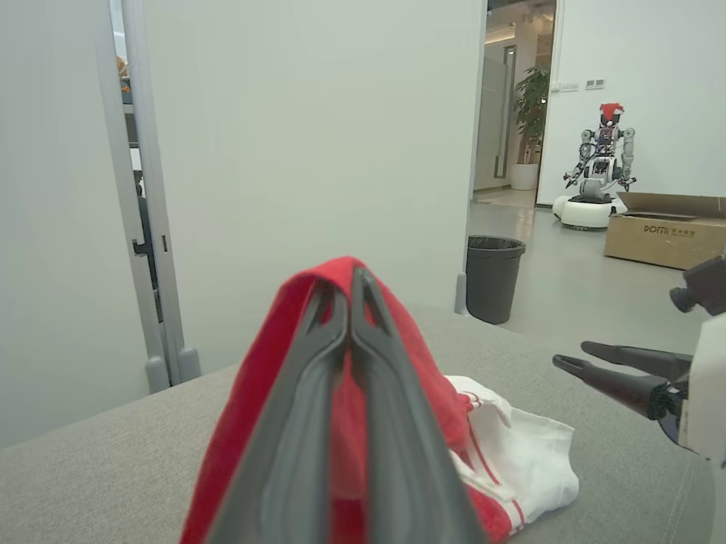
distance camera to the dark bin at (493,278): 145.9 cm.
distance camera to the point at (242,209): 84.9 cm.
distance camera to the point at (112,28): 60.5 cm.
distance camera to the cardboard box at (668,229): 229.6 cm.
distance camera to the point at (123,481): 32.6 cm.
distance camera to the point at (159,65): 68.1 cm.
